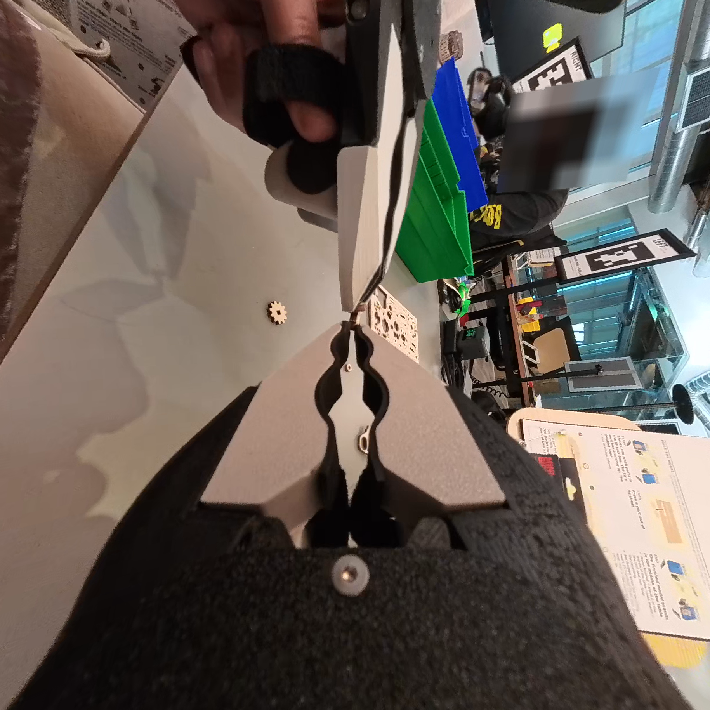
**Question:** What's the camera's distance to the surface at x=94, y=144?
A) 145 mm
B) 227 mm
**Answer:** B

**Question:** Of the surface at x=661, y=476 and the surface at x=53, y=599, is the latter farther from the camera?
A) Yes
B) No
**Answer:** B

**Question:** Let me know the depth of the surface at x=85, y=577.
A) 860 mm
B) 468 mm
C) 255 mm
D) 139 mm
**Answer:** D

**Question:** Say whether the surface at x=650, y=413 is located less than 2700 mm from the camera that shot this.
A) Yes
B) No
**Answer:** B

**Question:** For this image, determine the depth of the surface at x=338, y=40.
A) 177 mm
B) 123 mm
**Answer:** B

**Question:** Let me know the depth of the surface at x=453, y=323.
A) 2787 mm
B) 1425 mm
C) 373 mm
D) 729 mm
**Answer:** D

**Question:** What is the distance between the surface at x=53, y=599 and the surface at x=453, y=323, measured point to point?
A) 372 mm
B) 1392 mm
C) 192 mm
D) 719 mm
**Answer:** D

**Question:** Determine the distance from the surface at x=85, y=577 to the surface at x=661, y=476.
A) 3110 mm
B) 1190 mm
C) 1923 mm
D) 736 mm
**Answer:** D

